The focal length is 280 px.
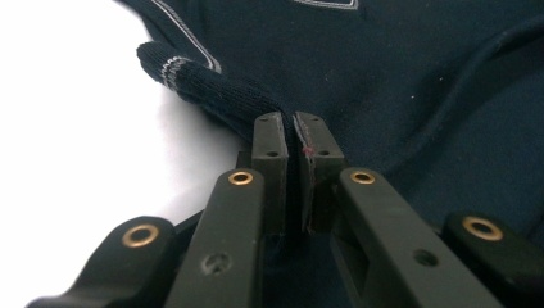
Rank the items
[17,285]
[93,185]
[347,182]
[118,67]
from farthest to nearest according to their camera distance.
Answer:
1. [118,67]
2. [93,185]
3. [17,285]
4. [347,182]

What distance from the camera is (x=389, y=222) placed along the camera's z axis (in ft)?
0.20

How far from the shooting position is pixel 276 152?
0.292 ft

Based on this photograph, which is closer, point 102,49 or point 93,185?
point 93,185

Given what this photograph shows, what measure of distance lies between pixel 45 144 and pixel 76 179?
0.03 m

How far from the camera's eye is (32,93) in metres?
0.17

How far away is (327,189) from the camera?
0.09 meters

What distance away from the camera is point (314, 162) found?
88 mm

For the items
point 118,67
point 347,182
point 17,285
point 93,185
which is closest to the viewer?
point 347,182

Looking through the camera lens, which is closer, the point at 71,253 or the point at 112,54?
the point at 71,253

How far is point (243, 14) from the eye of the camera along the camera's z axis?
24.9 cm

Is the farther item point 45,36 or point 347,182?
point 45,36

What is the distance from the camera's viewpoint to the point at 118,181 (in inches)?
6.05

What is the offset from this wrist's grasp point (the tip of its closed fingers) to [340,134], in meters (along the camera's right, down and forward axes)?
(0.042, -0.009, 0.081)

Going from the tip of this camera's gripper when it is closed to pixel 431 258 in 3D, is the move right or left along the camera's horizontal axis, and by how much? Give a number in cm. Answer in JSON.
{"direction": "right", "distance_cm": 2.6}

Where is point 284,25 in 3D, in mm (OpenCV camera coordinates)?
(11, -116, 248)

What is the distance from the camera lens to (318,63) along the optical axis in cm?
22.6

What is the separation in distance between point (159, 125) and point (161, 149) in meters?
0.02

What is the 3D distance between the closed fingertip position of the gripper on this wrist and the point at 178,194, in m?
0.08

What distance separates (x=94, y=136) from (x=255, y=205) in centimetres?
14.3

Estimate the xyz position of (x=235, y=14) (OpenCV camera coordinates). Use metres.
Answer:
(-0.033, -0.124, 0.247)

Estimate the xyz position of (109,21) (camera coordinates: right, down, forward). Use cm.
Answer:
(-13.3, -10.9, 22.6)

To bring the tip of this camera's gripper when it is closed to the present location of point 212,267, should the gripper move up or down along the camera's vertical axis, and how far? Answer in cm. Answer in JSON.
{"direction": "down", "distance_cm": 2.6}

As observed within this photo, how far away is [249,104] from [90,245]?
0.338 feet

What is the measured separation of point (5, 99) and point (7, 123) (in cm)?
2.1

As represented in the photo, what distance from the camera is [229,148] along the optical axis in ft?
0.57

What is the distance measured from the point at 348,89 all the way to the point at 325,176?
0.14 m
